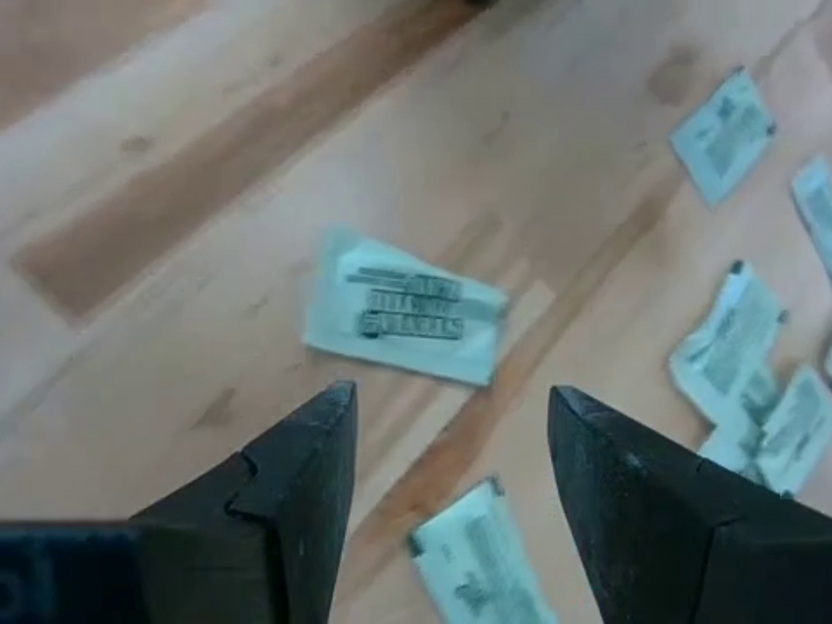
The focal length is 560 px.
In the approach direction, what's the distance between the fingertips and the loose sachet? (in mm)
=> 61 millimeters
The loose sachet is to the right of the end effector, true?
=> no
